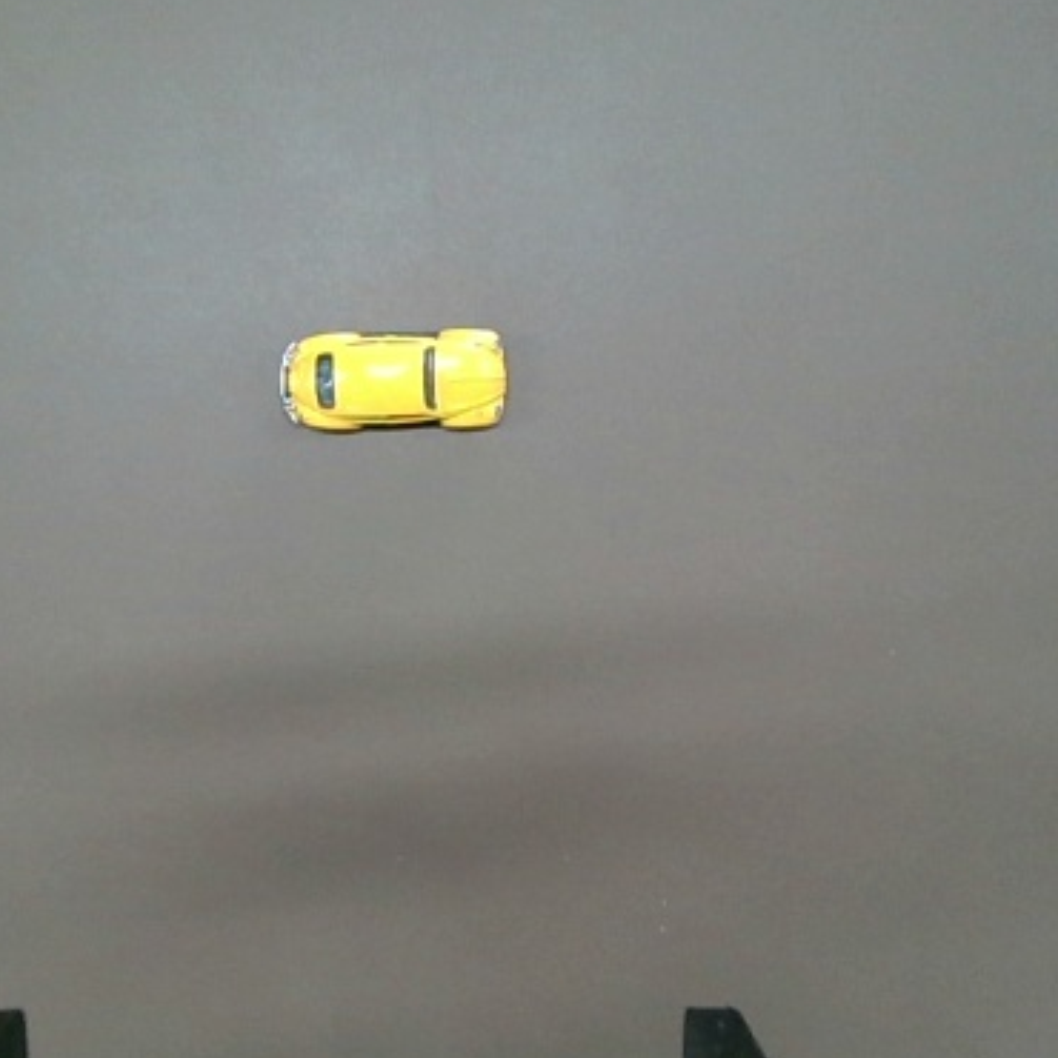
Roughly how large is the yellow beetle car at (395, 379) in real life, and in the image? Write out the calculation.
Actual size ≈ 10.8 cm
Opposite edges: (281, 382), (504, 378)
Size in the image = √((504 - 281)² + (382 - 378)²) = 223 px
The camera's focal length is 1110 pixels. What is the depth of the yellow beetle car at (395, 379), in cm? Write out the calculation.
Distance from the camera = focal length × actual size / size in the image = 1110 × 10.8 / 223 = 53.8 cm
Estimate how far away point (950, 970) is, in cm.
62.7
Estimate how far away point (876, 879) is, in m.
0.615
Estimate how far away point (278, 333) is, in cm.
55.1
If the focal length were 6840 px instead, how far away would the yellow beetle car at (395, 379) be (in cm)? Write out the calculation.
Distance from the camera = focal length × actual size / size in the image = 6840 × 10.8 / 223 = 331.3 cm
